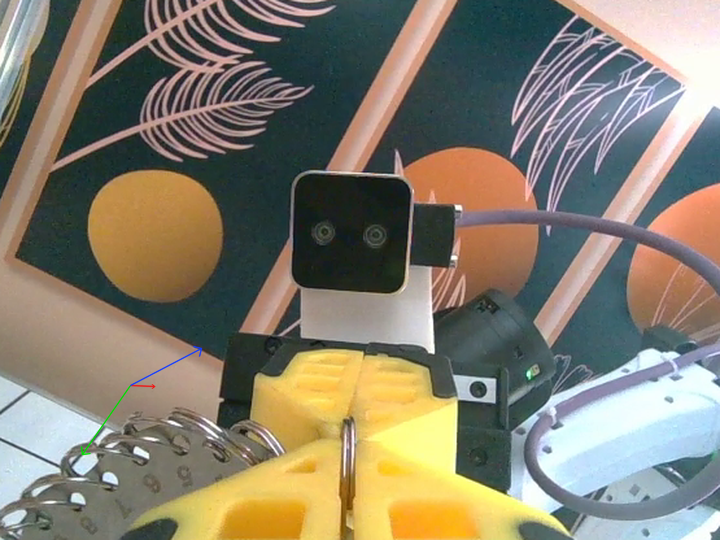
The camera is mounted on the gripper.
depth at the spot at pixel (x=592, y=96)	65.9 centimetres
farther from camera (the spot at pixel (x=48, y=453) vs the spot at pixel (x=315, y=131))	The spot at pixel (x=315, y=131)
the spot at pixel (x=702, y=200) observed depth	69.9 centimetres
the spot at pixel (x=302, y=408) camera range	10.8 centimetres
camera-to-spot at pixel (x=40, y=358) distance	68.5 centimetres
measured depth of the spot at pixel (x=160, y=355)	69.5 centimetres
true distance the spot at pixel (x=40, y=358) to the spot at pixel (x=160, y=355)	16.6 centimetres
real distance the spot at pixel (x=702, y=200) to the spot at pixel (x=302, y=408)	76.4 centimetres
